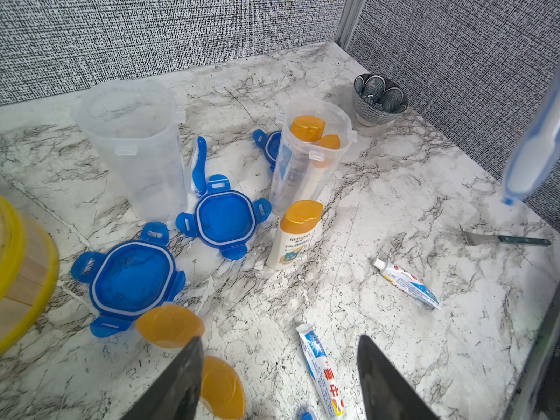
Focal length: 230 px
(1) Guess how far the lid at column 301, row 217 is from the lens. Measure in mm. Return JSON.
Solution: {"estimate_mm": 212}
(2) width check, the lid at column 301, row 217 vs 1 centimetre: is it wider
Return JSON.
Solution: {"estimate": true}
